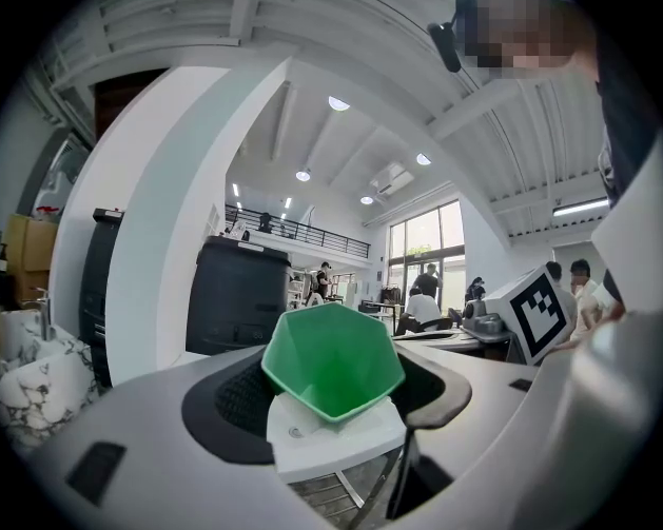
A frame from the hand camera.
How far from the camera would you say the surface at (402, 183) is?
520 cm
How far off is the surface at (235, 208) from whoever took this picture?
532 cm
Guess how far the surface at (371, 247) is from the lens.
727 cm
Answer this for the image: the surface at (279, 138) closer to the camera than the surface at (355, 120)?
No
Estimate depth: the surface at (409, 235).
584 cm
